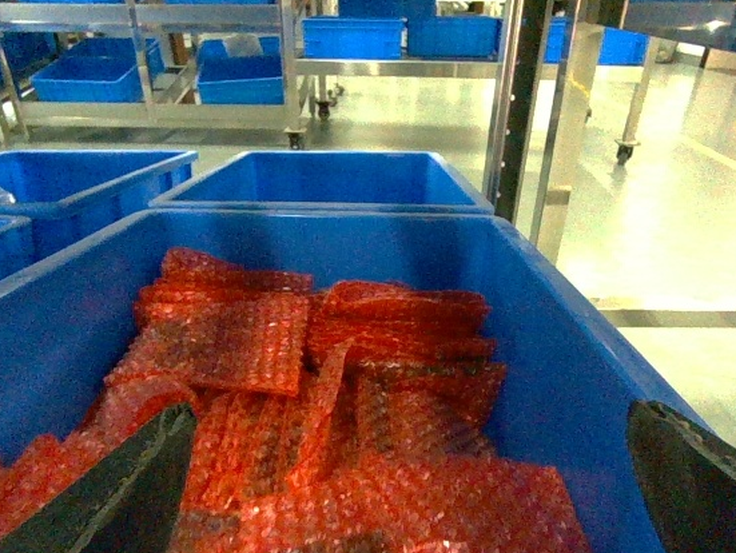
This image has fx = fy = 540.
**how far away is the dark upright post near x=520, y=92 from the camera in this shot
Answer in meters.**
0.751

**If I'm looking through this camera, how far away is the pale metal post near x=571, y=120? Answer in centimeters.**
74.7

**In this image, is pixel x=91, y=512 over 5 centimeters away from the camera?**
yes

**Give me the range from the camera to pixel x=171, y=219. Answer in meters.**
0.517

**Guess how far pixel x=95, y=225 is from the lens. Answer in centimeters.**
61.1

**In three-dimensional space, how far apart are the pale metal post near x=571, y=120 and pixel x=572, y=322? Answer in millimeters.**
542

